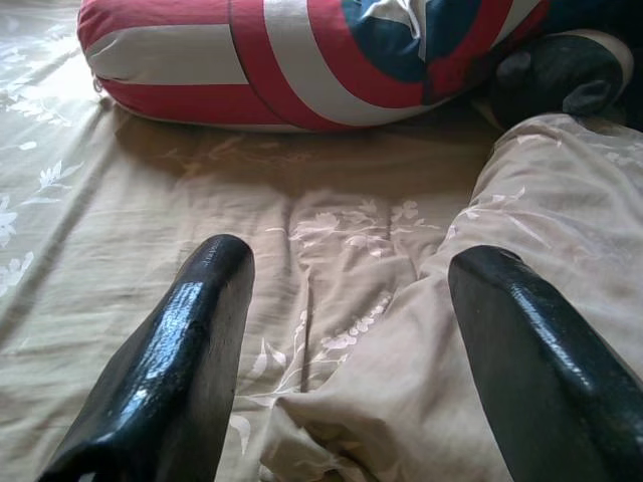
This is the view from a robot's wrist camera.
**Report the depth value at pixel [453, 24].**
Roughly 0.557 m

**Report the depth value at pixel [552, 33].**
Roughly 0.587 m

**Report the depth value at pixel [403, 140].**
Roughly 0.648 m

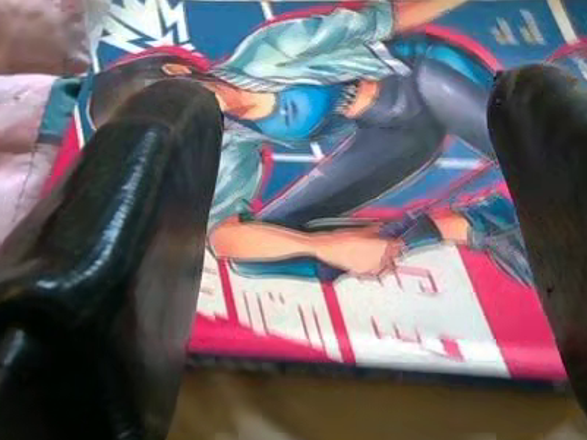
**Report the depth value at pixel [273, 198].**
Roughly 0.203 m

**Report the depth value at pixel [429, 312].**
Roughly 0.178 m

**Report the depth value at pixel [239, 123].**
Roughly 0.219 m

